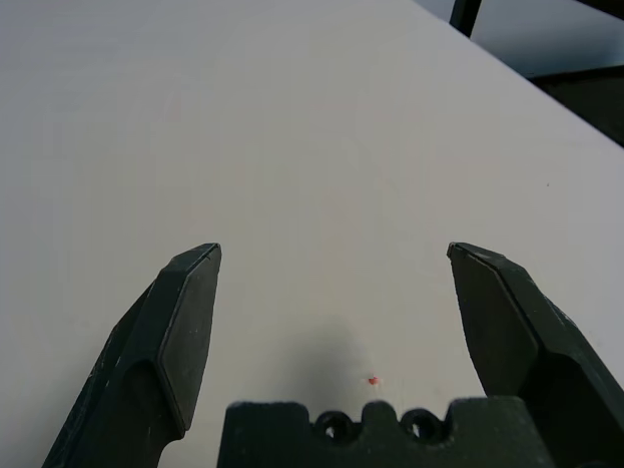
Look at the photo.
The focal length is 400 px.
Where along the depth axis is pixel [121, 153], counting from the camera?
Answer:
Looks like 10 in.
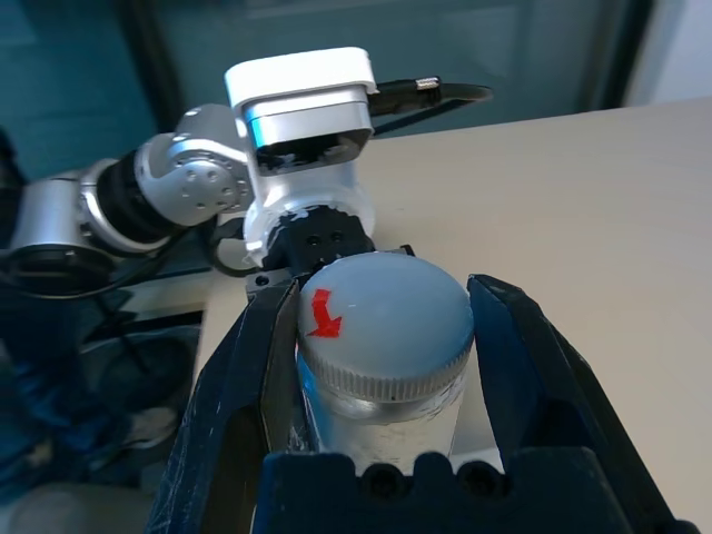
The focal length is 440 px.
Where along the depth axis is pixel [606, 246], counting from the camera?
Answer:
Looks like 18 in.
